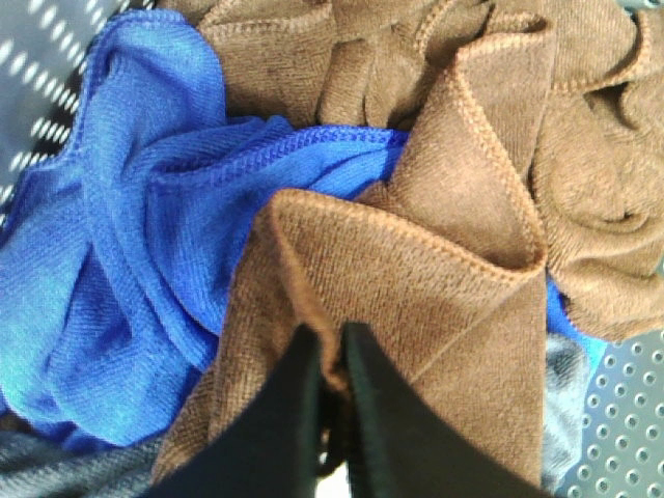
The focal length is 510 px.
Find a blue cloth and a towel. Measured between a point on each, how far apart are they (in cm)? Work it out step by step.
Blue cloth: at (136, 228), depth ≈ 13.1 cm
Towel: at (416, 300), depth ≈ 15.5 cm
Gap across the image ≈ 7.9 cm
Depth gap = 15.5 − 13.1 = 2.4 cm
Total distance = √(gap across the image² + depth gap²) = √(7.9² + 2.4²) = 8.3 cm
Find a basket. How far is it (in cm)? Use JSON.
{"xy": [623, 404], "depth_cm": 22.9}
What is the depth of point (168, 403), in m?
0.147
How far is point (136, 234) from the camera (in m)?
0.131
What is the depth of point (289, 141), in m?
0.156
